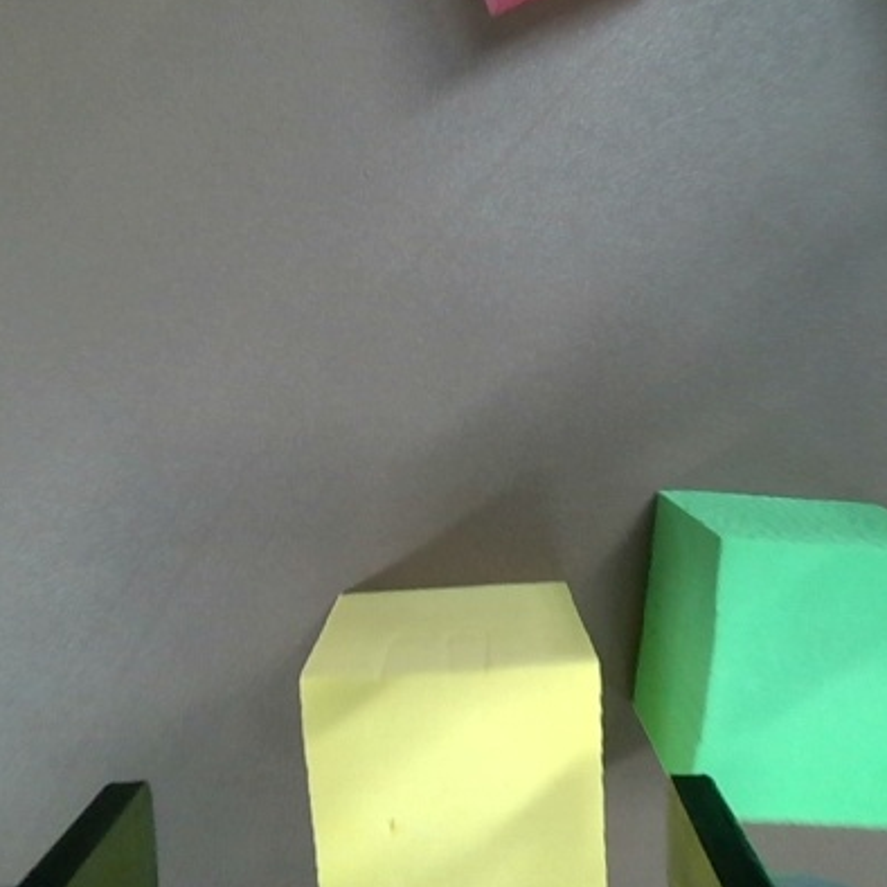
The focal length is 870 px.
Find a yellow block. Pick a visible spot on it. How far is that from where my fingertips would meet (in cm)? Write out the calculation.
Where the fingertips would meet: at (411, 793), depth ~ 16.4 cm
Yellow block: at (455, 759), depth ~ 18.2 cm
Forward = object depth - fingertip depth = 18.2 - 16.4 = 1.8 cm
Right of the fingertips ~ 0.8 cm
Down from the fingertips ~ 0.0 cm
Straight-line distance = sqrt(forward**2 + right**2 + down**2) = sqrt(1.8**2 + 0.8**2 + 0.0**2) = 2.0 cm
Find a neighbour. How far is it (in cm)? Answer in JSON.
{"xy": [827, 656], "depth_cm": 18.0}
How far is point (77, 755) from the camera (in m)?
0.243
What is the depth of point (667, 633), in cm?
21.5
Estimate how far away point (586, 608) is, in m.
0.239
